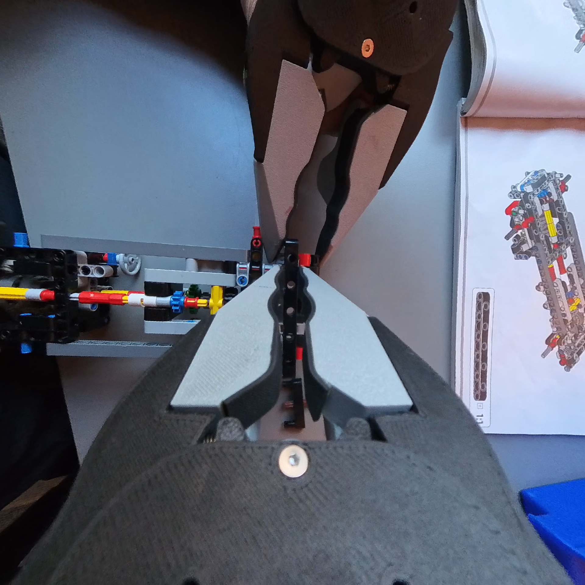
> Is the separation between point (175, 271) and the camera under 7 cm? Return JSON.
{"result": false}
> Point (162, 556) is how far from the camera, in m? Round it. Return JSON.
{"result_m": 0.04}
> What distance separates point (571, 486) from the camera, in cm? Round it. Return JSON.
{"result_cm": 20}
